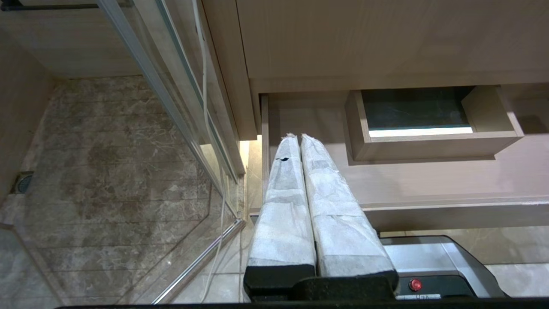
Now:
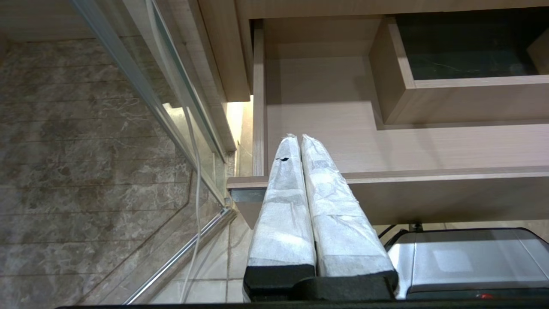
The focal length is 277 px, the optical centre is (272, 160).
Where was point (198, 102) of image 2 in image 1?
[222, 147]
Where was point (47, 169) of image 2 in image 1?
[96, 187]
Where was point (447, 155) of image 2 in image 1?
[398, 184]
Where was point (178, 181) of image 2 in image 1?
[200, 198]
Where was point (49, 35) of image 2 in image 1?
[89, 74]
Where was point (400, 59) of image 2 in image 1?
[362, 120]
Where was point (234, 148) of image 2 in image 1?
[243, 172]
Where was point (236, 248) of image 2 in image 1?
[246, 249]
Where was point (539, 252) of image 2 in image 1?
[453, 252]
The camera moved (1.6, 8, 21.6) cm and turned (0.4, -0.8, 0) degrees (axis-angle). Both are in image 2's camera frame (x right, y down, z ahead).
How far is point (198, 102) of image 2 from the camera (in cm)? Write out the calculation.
Match in image 1: (222, 147)
Lens distortion: small
Without the rotation = (222, 147) rotated by (-0.4, 0.8, 0) degrees = (226, 149)
Parallax in y = 149 - 102 = 47 px
Pixels from centre = 149 - 160 = -11 px
Depth = (focal length * move down - pixels from centre * move ahead) / parallax = (277 * 8 - (-11) * 21.6) / 47 = (2216 - (-237.6)) / 47 = 2453.6 / 47 = 52.2 cm
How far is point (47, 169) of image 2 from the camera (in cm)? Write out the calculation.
Match in image 1: (96, 187)
Lens distortion: small
Without the rotation = (96, 187) rotated by (-0.4, 0.8, 0) degrees = (101, 189)
Parallax in x = 101 - 47 = 54 px
Pixels from centre = 101 - 272 = -171 px
Depth = (focal length * move right - pixels from centre * move ahead) / parallax = (277 * 1.6 - (-171) * 21.6) / 54 = (443.2 - (-3693.6)) / 54 = 4136.8 / 54 = 76.6 cm
